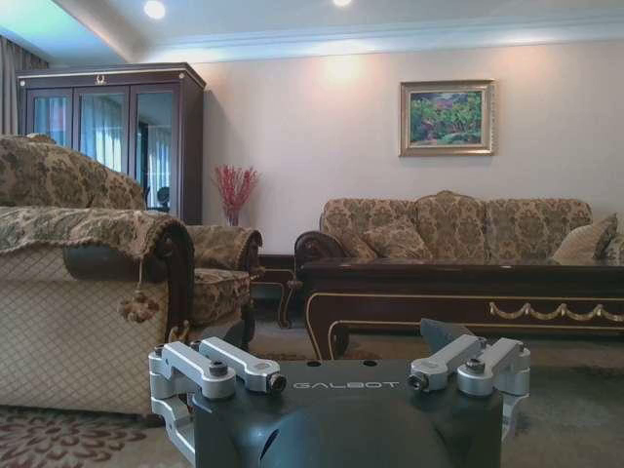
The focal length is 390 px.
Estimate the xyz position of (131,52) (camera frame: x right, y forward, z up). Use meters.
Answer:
(-1.633, 3.421, 1.695)

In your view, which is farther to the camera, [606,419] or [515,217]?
[515,217]

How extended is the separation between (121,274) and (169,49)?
10.303 feet

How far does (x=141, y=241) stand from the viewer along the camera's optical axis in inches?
39.11

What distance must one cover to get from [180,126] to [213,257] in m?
1.643

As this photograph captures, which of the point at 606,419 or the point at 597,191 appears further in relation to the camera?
the point at 597,191

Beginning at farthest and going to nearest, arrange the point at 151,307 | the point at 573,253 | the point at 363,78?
the point at 363,78, the point at 573,253, the point at 151,307

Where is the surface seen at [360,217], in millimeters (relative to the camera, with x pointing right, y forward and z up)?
(360, 2926, 171)

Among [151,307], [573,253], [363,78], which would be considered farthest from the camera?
[363,78]

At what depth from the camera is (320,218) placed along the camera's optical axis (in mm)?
3039

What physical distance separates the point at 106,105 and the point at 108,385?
107.65 inches

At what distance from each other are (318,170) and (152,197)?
135.8 cm

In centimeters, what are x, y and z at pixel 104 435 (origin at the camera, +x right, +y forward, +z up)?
(-59.1, 108.3, -55.4)

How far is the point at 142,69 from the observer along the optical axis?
301.0 centimetres

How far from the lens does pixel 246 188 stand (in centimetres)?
325.6

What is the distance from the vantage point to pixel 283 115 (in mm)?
3322

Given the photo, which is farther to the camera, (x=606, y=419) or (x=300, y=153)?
(x=300, y=153)

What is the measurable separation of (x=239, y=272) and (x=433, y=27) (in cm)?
275.2

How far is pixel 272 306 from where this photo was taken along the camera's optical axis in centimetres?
319.1

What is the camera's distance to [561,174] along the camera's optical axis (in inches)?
119.38

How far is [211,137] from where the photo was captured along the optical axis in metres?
3.388

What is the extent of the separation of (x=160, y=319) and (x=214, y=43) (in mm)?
3044

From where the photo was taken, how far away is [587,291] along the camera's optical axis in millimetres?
1163
